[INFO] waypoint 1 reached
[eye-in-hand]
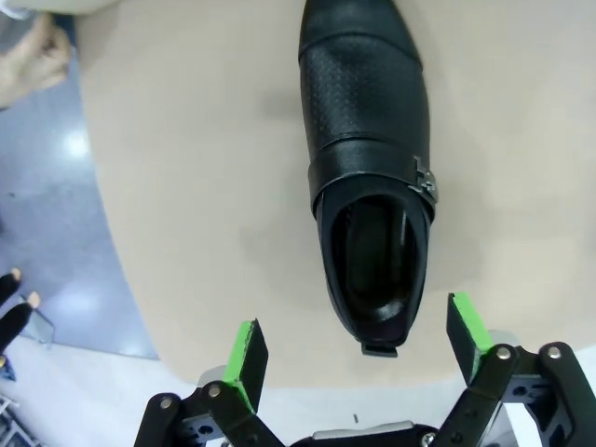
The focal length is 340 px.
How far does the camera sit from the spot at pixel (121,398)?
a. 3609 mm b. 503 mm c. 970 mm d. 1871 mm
d
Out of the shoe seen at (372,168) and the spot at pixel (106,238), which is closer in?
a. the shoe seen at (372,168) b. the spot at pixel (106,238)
a
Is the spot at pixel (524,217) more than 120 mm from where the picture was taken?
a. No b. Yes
b
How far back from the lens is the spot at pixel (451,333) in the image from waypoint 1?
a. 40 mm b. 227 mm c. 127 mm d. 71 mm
c
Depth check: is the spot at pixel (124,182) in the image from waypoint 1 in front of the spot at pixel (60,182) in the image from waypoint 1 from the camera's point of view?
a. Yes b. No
a
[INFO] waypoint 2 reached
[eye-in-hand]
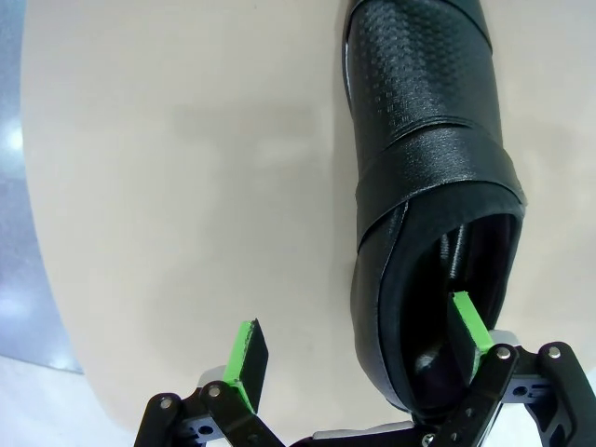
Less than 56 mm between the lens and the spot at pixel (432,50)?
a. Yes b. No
b
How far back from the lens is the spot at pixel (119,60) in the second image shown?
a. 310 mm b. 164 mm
b
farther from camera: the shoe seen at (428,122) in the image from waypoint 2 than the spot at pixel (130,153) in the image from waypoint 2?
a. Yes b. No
b
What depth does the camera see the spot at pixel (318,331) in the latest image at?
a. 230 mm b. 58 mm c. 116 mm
a
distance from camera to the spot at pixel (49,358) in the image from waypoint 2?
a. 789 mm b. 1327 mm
b
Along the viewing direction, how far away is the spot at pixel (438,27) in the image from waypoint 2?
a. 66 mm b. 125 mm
b
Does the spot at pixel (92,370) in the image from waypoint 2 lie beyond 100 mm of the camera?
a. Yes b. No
a
